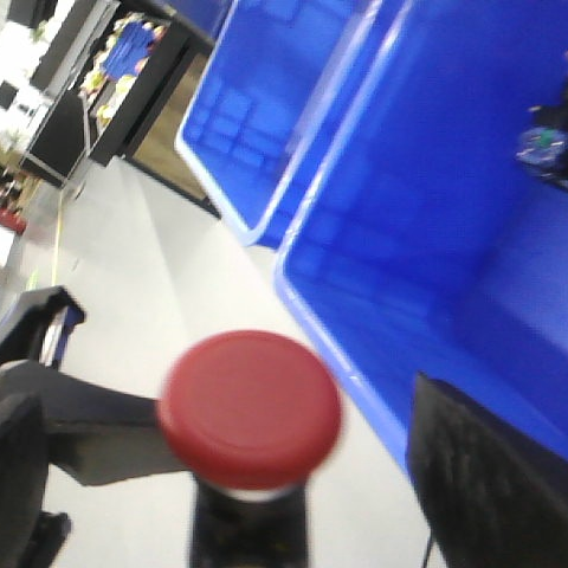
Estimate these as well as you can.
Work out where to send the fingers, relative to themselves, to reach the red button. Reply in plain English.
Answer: In gripper coordinates, the offset from the fingertips to the red button is 4 millimeters right, 4 millimeters up and 3 millimeters forward.
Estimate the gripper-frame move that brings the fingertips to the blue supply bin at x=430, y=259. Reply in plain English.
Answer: The hand-frame displacement from the fingertips to the blue supply bin at x=430, y=259 is 161 millimeters right, 81 millimeters down and 331 millimeters forward.
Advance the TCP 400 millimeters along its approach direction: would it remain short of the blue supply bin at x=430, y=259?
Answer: no
